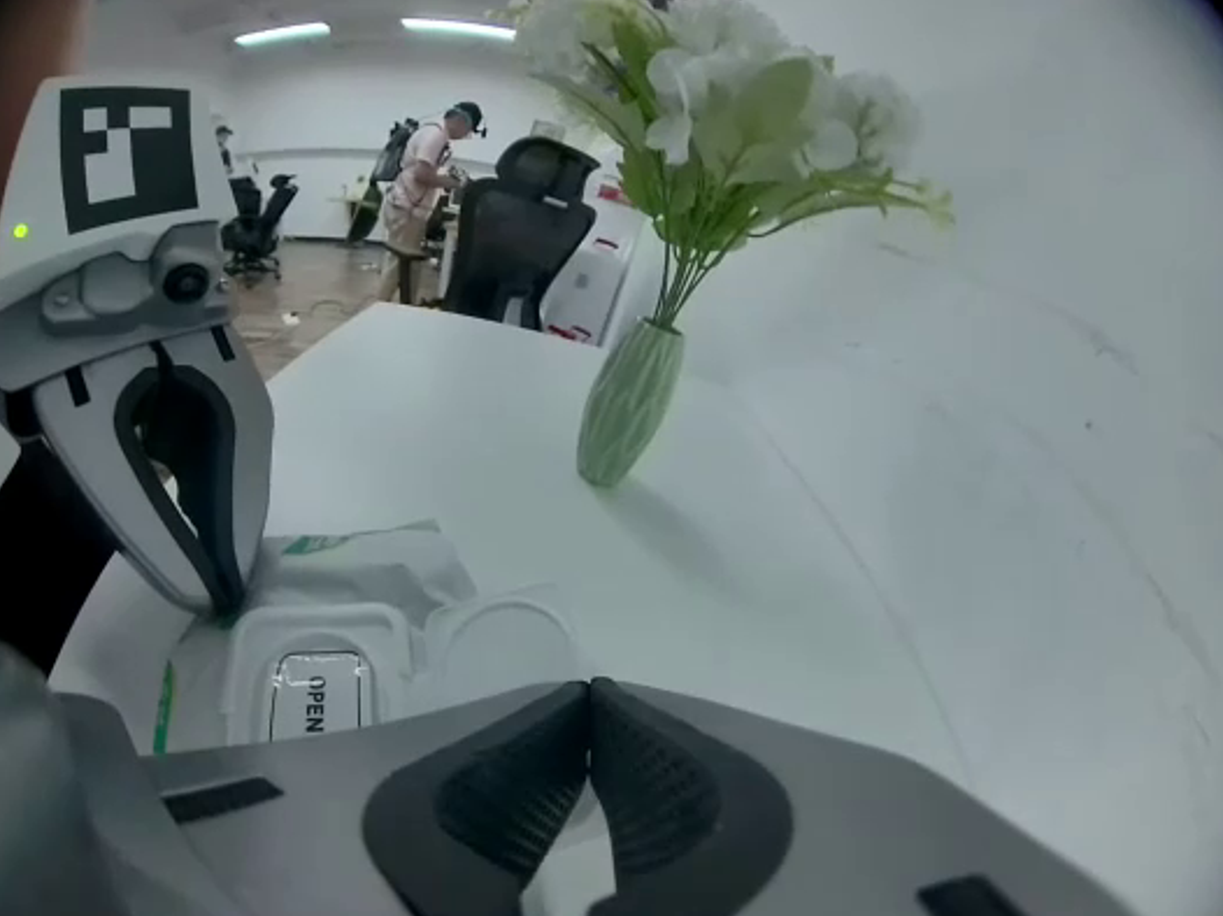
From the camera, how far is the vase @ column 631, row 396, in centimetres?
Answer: 22.6cm
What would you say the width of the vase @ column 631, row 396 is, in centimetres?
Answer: 5.2cm
